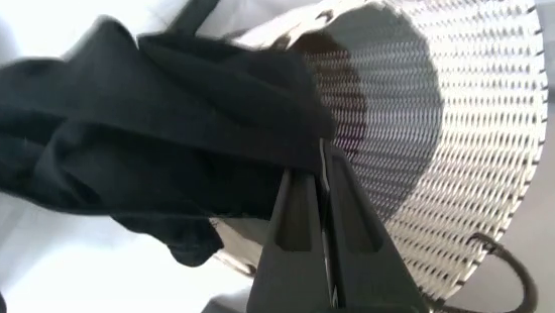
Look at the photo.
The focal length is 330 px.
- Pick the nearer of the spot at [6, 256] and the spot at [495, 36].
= spot at [495, 36]
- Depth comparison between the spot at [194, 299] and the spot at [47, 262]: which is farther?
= spot at [194, 299]
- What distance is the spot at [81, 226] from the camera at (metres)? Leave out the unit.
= 0.556
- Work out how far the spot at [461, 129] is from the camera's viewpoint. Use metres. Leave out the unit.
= 0.533
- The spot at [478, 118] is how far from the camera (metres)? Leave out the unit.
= 0.512
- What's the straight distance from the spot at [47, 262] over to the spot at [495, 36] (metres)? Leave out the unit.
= 0.735
